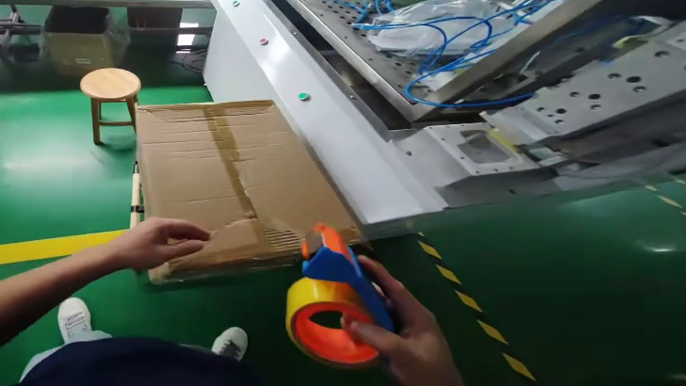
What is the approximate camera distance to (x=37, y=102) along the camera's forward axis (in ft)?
4.020

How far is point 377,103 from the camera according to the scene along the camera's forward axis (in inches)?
50.80

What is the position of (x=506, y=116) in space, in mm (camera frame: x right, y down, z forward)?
(279, -198, 734)

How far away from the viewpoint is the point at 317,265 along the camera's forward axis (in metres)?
0.331

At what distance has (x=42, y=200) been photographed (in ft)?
4.002

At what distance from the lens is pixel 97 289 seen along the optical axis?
1.233m

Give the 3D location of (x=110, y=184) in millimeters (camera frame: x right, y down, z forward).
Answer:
(-1234, 14, 1407)

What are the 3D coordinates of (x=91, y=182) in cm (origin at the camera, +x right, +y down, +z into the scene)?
(-132.5, -0.1, 133.6)

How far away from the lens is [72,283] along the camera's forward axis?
27.9 cm

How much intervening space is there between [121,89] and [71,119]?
0.769 metres

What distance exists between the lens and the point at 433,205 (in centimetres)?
80.4

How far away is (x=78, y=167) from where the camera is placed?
1.286 metres

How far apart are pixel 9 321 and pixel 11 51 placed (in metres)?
2.470

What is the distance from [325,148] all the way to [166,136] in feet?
1.420

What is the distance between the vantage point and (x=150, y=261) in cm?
34.0
